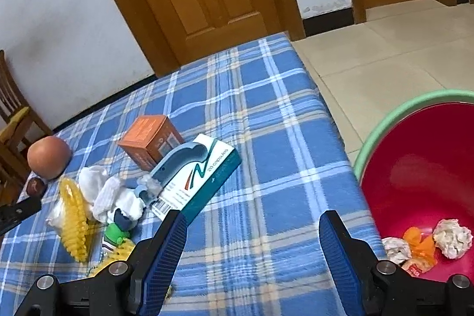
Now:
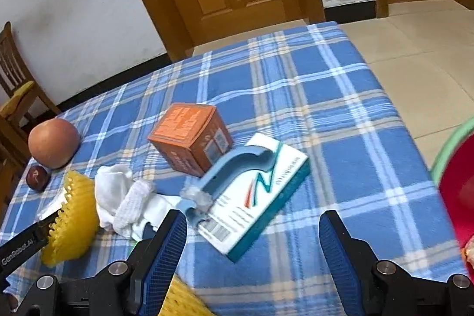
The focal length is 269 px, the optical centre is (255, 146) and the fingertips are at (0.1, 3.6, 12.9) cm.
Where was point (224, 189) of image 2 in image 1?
[171, 177]
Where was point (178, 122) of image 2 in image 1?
[140, 130]
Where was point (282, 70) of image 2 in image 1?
[230, 82]
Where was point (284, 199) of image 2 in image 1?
[217, 183]
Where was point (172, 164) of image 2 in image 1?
[138, 164]
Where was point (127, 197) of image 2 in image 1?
[102, 189]
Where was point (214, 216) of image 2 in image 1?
[163, 198]
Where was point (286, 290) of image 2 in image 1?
[215, 254]
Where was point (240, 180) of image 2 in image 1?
[184, 170]
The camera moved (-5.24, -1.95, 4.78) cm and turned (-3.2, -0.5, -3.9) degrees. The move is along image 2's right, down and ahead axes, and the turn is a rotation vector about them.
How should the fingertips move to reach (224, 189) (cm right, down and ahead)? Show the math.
Same point in image 1: (171, 177)
Lens distortion: too large to triangulate
Depth by eye ~ 18.4 cm
Right of the camera = (x - centre x) * depth / focal length = (224 - 255) * 18.4 / 269 = -2.1 cm
Down from the camera = (y - centre y) * depth / focal length = (189 - 146) * 18.4 / 269 = 2.9 cm
Offset = (right, down, depth) - fingertips = (-2.1, 2.9, 18.4) - (0.1, 3.6, 12.9) = (-2.2, -0.7, 5.5) cm
Would the fingertips close on that exact spot? no
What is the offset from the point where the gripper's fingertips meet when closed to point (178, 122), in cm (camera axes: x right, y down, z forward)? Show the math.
Same point in image 1: (140, 130)
Lens distortion: too large to triangulate
Depth by eye ~ 20.8 cm
Right of the camera ~ -6.1 cm
Down from the camera ~ -1.9 cm
Offset = (right, down, depth) - fingertips = (-6.1, -1.9, 20.8) - (0.1, 3.6, 12.9) = (-6.2, -5.5, 7.9) cm
Would the fingertips close on that exact spot? no
